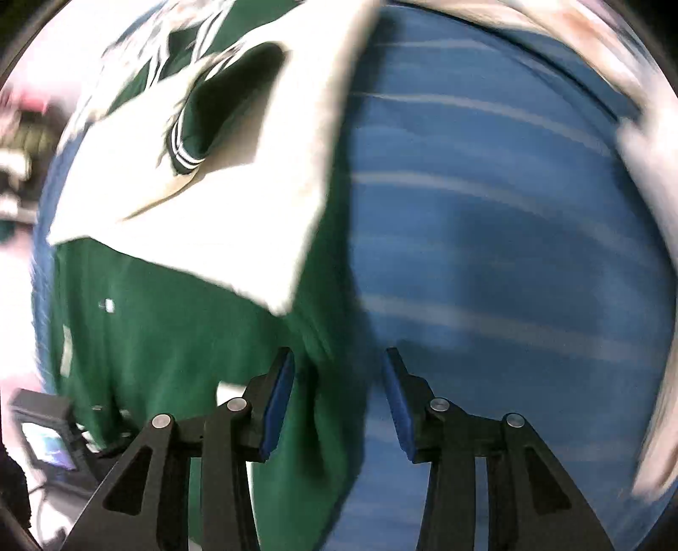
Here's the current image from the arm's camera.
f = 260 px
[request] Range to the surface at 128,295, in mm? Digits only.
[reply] 151
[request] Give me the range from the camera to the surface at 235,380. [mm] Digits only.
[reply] 132
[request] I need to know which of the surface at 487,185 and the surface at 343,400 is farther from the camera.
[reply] surface at 343,400
